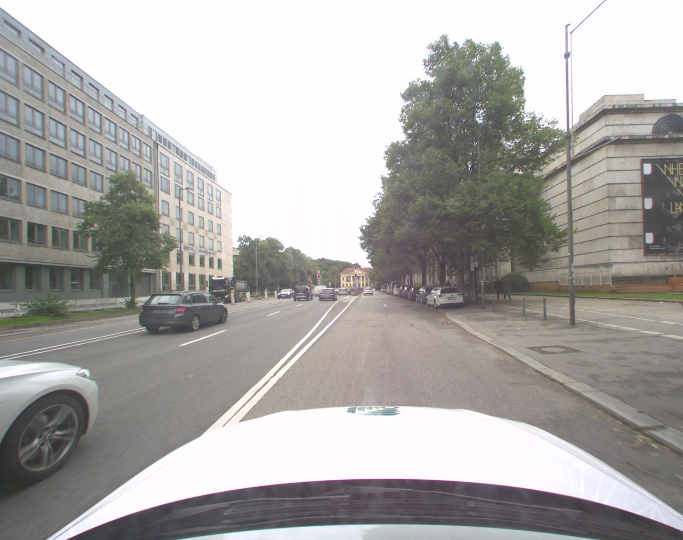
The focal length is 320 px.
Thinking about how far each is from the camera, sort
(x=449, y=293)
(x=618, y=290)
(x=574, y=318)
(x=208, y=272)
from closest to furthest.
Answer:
(x=574, y=318)
(x=449, y=293)
(x=618, y=290)
(x=208, y=272)

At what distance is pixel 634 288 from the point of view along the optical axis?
21405 mm

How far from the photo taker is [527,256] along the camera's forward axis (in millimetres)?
19377

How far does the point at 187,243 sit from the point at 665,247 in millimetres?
54655

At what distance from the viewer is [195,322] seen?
1194 centimetres

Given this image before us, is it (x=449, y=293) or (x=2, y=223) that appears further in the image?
(x=2, y=223)

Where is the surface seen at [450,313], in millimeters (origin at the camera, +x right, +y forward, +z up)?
(5597, 15738, -2206)

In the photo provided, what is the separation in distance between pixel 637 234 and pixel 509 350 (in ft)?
91.5

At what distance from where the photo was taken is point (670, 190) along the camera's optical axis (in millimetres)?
24394

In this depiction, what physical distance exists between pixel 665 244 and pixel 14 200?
2005 inches

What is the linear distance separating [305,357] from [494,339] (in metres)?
4.98

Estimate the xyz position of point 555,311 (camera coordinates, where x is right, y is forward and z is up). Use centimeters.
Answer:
(921, 1291, -177)

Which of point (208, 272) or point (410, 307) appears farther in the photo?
point (208, 272)

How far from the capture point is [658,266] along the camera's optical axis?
79.1ft

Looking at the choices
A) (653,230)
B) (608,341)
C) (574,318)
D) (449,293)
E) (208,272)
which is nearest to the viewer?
(608,341)

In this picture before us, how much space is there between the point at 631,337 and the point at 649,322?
2.93m

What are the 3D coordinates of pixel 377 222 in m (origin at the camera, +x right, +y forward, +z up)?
(2.50, 21.70, 3.15)

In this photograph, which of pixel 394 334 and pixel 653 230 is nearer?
pixel 394 334

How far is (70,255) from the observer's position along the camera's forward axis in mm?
30228

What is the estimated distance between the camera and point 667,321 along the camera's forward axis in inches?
337

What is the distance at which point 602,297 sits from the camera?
749 inches

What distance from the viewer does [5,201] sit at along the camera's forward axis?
25.5m

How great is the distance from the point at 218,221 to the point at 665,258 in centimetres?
5984
